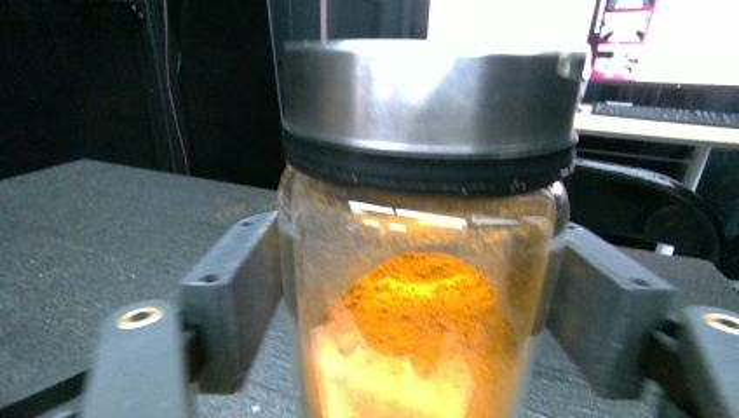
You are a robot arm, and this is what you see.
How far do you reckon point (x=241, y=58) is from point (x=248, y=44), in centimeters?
around 4.7 cm
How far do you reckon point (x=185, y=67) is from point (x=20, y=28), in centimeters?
around 39.2 cm
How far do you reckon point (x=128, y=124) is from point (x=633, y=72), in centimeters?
around 167.6 cm
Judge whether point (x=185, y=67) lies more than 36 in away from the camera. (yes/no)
yes
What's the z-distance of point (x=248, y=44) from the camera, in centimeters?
around 109.2 cm
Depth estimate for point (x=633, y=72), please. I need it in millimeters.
around 1348 mm
